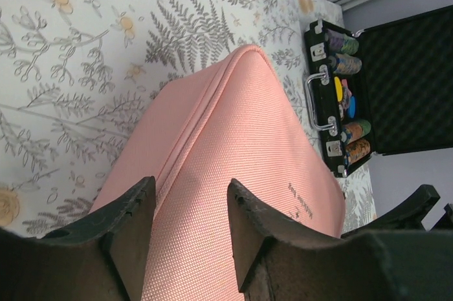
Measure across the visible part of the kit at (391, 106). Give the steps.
Real size: about 29.9 cm
Edges: (383, 24), (397, 153)
Size in pixels = sqrt((397 - 383)^2 + (153 - 24)^2) = 130 px
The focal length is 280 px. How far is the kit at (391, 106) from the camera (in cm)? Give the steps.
Depth = focal length * real size / size in pixels = 280 * 29.9 / 130 = 64.4 cm
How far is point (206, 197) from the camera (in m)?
0.16
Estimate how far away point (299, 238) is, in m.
0.07
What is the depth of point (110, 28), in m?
0.24
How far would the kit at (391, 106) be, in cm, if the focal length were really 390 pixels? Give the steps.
Depth = focal length * real size / size in pixels = 390 * 29.9 / 130 = 89.7 cm
